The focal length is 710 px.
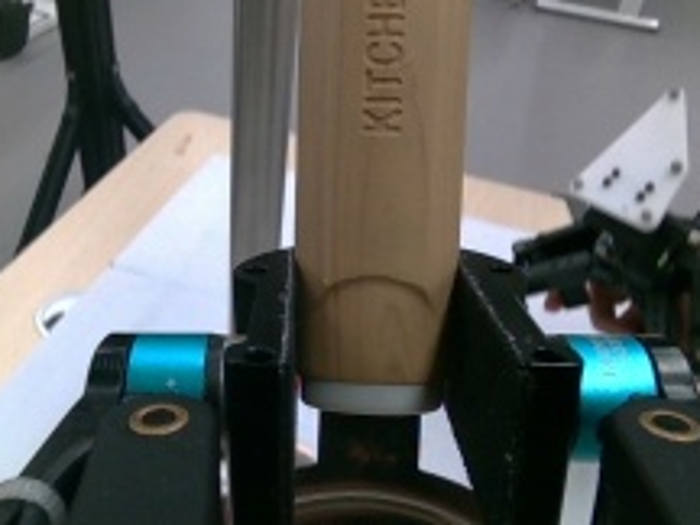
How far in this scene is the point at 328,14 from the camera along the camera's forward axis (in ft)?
0.289

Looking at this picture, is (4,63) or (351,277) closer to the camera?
(351,277)

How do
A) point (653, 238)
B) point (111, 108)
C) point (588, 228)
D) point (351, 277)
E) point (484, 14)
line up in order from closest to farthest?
1. point (351, 277)
2. point (653, 238)
3. point (588, 228)
4. point (111, 108)
5. point (484, 14)

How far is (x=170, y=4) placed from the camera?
2.687 meters

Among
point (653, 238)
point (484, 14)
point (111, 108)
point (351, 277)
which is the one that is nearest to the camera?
point (351, 277)

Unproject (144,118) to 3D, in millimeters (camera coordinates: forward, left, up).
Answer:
(1521, 452, 316)

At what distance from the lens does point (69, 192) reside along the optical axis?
1.724 meters

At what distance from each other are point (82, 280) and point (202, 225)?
4.49 inches

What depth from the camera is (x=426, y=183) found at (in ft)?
0.288

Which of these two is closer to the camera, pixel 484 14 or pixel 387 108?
pixel 387 108

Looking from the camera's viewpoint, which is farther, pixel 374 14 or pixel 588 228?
pixel 588 228

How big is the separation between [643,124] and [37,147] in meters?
1.807

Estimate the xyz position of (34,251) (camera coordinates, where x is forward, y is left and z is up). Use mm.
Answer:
(593, 274, 10)

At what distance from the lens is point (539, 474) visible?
0.073 m

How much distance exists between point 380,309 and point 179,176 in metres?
0.646

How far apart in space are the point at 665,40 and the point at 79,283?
114.05 inches

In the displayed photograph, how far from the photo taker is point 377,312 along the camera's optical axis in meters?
0.086

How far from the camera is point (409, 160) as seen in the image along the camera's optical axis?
87 mm

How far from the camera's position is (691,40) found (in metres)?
2.917

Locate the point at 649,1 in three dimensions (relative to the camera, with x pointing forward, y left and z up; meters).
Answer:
(3.219, -1.323, 1.157)

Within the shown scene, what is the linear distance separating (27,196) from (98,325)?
1.350 m

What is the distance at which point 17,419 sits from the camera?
0.439 meters

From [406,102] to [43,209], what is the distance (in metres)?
1.525
